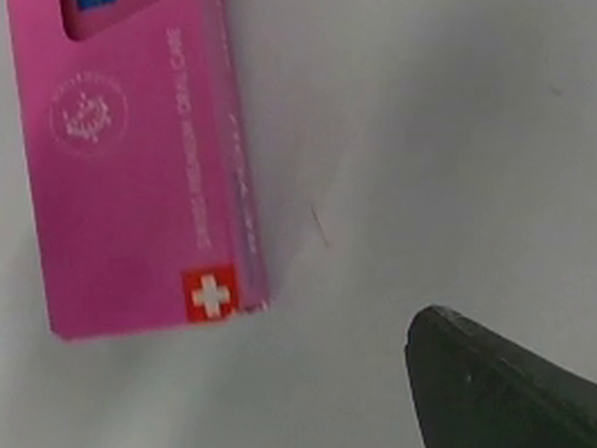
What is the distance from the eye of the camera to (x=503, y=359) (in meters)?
0.122

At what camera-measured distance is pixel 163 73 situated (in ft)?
0.528

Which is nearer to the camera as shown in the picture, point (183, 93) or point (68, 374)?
point (183, 93)

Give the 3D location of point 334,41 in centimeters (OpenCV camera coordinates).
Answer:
(0.7, -3.9, 19.1)

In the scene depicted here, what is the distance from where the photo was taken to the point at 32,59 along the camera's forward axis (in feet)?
0.536

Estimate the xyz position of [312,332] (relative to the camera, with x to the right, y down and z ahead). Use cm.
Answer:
(0.2, 2.3, 18.8)

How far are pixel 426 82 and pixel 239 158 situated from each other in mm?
43

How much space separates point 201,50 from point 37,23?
33 mm

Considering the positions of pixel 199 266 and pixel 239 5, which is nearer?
pixel 199 266

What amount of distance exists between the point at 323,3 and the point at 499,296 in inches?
2.80

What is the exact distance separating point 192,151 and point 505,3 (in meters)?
0.075

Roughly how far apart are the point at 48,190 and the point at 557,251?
102 millimetres

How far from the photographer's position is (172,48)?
161mm

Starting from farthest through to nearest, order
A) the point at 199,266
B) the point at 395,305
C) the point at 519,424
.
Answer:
the point at 395,305, the point at 199,266, the point at 519,424

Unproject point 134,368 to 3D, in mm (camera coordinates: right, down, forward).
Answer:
(-36, 31, 189)

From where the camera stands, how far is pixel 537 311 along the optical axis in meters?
0.186

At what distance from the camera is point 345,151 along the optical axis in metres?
0.190

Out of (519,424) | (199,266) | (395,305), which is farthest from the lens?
(395,305)

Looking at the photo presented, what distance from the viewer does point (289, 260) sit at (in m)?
0.189

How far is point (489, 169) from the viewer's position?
188 millimetres

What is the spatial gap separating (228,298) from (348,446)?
49mm

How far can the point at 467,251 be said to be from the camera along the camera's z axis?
188 mm

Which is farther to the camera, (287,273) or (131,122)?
(287,273)
